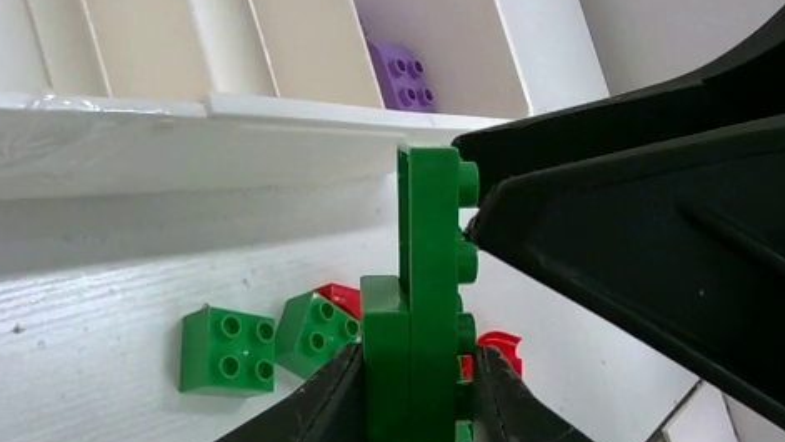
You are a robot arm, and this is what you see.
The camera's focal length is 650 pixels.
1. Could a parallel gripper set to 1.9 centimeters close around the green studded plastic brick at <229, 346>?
no
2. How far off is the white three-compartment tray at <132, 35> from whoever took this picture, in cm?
23.7 centimeters
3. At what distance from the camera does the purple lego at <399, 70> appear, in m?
0.338 meters
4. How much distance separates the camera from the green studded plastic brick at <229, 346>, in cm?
25.5 centimeters
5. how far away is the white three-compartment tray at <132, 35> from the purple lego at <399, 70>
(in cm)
13.6 centimeters
